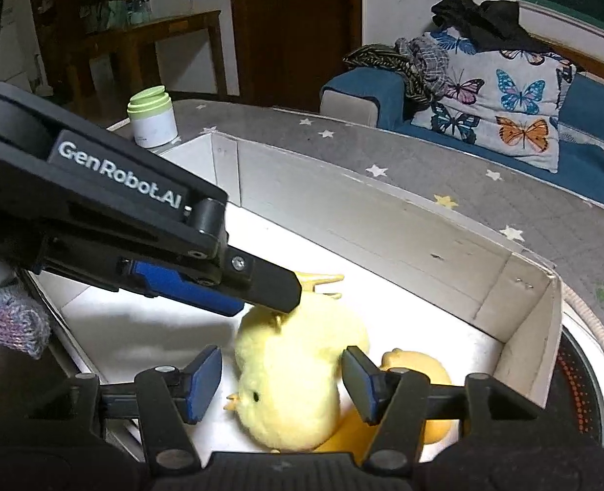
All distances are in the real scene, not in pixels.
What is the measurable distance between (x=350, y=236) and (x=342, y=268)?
0.076ft

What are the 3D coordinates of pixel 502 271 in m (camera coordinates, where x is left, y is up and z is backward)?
(-0.118, -0.014, -0.191)

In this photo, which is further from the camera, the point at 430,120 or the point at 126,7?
the point at 126,7

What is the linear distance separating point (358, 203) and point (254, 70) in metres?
2.263

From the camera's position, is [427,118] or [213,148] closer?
[213,148]

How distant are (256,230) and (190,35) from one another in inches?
97.21

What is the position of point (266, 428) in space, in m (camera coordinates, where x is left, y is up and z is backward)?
(0.013, -0.072, -0.131)

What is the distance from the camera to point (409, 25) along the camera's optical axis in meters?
1.517

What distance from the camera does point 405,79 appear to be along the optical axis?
4.047 feet

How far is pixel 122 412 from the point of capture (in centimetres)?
7.6

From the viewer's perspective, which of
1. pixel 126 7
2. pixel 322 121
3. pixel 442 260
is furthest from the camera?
pixel 126 7

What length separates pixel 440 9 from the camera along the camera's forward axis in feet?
4.185

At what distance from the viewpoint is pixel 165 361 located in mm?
196

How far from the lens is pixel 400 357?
149mm

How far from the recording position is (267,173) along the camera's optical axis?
0.273 m

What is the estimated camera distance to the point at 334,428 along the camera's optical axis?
0.126 meters

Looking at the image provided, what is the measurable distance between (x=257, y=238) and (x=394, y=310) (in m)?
0.118
